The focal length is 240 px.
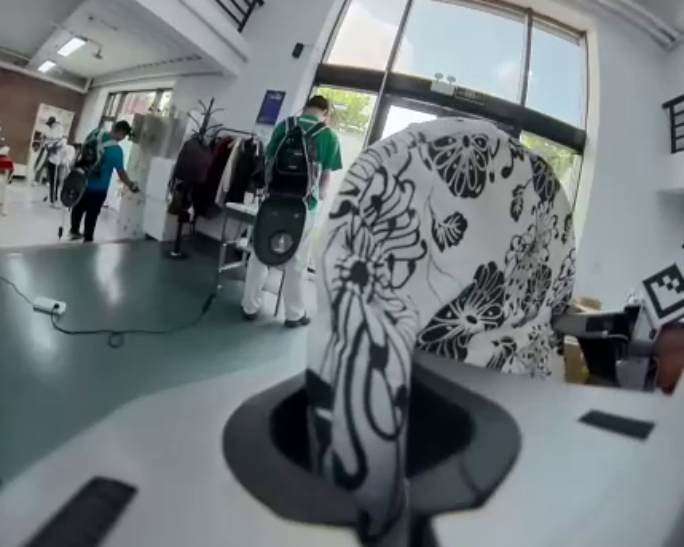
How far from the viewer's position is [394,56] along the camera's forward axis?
2.184 metres

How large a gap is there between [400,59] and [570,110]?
2.288 metres

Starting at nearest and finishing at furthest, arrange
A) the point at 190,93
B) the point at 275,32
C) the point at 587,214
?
the point at 587,214 → the point at 275,32 → the point at 190,93

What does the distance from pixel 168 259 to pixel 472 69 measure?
13.639 ft

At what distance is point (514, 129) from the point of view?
6.661ft

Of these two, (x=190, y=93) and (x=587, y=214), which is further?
(x=190, y=93)

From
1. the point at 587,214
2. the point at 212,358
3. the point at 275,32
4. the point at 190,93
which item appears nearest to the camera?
the point at 212,358

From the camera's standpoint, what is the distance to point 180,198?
7.021 ft

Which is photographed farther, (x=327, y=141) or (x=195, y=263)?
(x=195, y=263)

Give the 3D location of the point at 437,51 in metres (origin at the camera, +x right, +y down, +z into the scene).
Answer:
(1.158, -2.720, 2.046)

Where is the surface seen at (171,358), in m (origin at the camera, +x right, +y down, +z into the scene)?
(-0.927, 0.489, 1.189)

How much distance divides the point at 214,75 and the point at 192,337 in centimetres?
348.2

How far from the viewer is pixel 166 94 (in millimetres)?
3110

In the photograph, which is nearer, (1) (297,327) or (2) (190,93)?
(1) (297,327)

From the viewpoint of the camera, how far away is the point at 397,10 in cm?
200.9

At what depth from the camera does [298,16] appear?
2.062m

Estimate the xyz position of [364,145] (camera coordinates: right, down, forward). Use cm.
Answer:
(24.2, -147.0, 250.6)

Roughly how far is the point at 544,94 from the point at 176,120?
187.31 inches

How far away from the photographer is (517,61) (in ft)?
5.856

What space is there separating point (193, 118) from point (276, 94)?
3.312ft

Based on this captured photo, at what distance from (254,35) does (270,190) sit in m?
2.930

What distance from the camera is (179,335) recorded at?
1.378 m

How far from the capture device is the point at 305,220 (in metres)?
1.461
